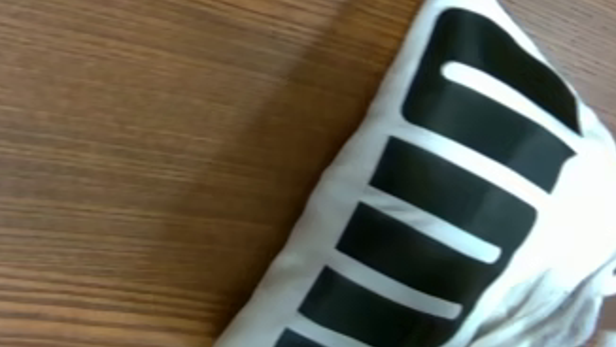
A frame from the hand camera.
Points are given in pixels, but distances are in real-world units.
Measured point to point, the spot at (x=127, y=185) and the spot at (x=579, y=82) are 9.2 inches apart.
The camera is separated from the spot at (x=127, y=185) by 9.6 inches.
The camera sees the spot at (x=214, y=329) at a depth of 11.2 inches.
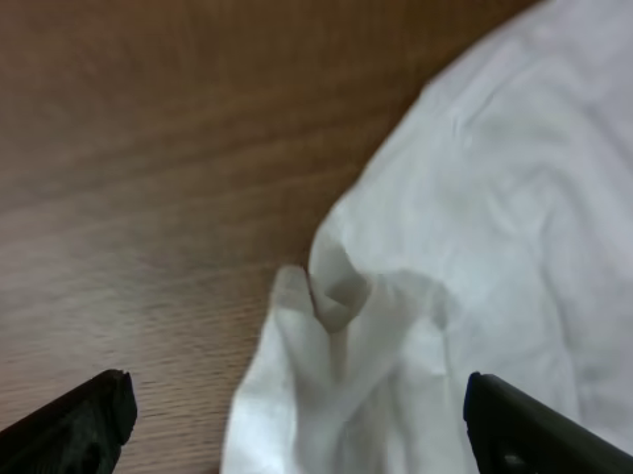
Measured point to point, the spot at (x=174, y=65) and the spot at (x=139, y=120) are 1.0 inches apart.
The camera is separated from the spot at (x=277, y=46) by 6.0 inches.
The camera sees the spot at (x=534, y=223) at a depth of 5.4 inches.
